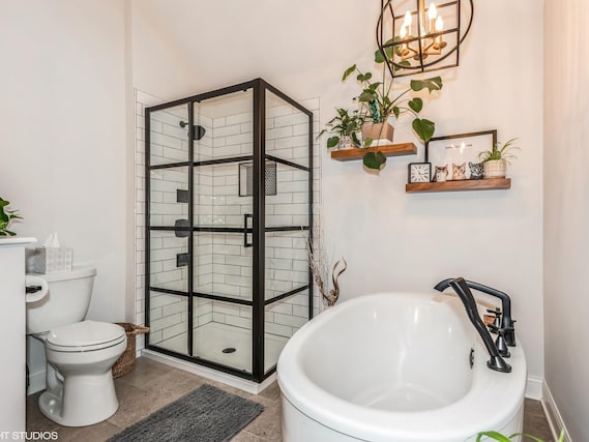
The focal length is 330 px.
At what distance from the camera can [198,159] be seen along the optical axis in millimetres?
2514

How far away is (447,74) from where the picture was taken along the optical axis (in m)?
2.25

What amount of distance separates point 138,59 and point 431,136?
2.27 meters

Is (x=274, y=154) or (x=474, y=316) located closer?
(x=474, y=316)

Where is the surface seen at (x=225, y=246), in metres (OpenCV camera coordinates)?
(-0.50, 0.19, 2.46)

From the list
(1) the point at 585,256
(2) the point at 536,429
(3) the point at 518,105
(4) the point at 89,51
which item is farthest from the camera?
(4) the point at 89,51

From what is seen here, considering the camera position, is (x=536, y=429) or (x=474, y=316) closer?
(x=474, y=316)

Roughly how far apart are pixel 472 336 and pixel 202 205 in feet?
6.31

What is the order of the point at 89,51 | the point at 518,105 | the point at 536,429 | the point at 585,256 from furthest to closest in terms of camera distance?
1. the point at 89,51
2. the point at 518,105
3. the point at 536,429
4. the point at 585,256

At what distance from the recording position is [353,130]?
237cm

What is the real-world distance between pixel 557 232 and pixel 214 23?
9.07 ft

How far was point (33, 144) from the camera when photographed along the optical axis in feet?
6.99

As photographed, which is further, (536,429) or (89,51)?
(89,51)

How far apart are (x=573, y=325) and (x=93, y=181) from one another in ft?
9.61

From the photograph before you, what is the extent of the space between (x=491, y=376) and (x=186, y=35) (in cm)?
312

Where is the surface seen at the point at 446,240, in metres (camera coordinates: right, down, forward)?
(1.04, 0.13, 2.25)

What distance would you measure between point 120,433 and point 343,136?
2.21 meters

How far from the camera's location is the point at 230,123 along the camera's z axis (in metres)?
2.39

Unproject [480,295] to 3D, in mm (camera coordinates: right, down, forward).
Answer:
(1248, 498, 2192)

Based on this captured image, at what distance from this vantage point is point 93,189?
96.0 inches

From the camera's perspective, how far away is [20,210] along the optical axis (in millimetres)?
2074

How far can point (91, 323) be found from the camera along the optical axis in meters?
2.04

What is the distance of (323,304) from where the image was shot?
262 cm
